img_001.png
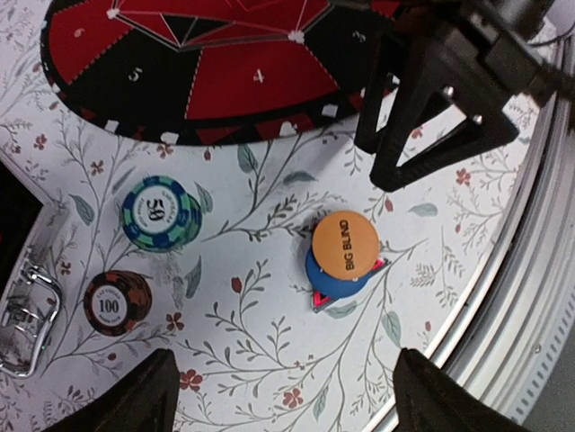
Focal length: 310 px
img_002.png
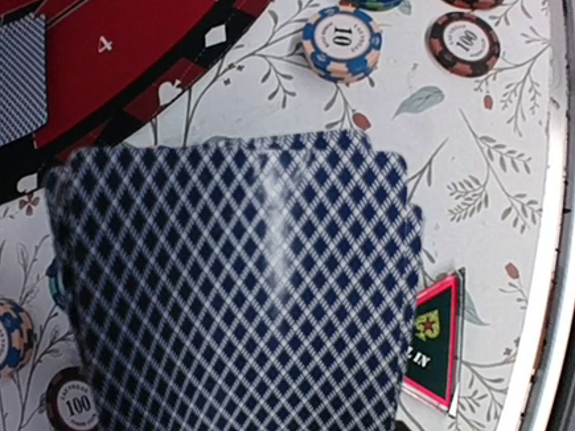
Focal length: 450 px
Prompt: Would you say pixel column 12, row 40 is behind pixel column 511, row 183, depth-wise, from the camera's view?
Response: yes

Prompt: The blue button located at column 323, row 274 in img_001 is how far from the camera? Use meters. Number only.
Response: 0.205

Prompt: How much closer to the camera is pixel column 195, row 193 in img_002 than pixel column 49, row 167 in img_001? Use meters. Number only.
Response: 0.154

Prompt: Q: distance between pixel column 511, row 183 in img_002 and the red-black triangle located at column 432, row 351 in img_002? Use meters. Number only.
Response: 0.091

